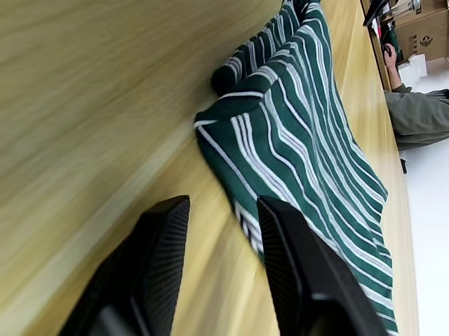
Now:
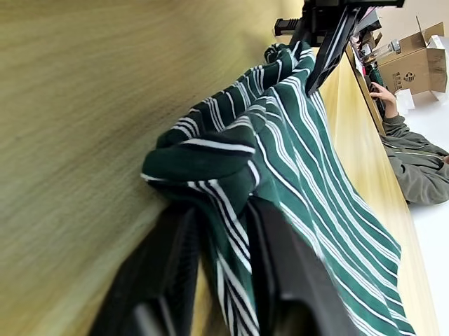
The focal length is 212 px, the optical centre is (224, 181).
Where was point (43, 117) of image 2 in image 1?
[147, 22]
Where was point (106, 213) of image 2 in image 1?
[185, 96]
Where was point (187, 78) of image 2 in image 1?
[227, 8]
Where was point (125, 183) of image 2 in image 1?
[193, 79]
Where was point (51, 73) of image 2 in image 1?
out of view
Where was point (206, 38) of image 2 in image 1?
out of view
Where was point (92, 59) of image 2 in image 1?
out of view
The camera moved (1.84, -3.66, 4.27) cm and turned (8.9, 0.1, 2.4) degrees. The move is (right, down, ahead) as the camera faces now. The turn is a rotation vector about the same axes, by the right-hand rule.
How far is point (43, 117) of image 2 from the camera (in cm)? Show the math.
In image 1: (147, 22)
Lens distortion: small
Without the rotation = (147, 22) rotated by (-8.9, -0.1, -2.4) degrees = (148, 71)
Shift in x = 148 - 43 = 105 px
Pixels from centre = 148 - 224 = -76 px
Depth = (focal length · move right - pixels from centre · move ahead) / shift = (212 · 1.84 - (-76) · 4.27) / 105 = (390.08 - (-324.52)) / 105 = 714.6 / 105 = 6.8 cm
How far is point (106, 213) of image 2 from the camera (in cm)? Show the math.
In image 1: (185, 96)
Lens distortion: small
Without the rotation = (185, 96) rotated by (-8.9, -0.1, -2.4) degrees = (184, 134)
Shift in y = 134 - 213 = -79 px
Pixels from centre = 134 - 181 = -47 px
Depth = (focal length · move down - pixels from centre · move ahead) / shift = (212 · (-3.66) - (-47) · 4.27) / (-79) = (-775.92 - (-200.69)) / (-79) = -575.23 / (-79) = 7.3 cm
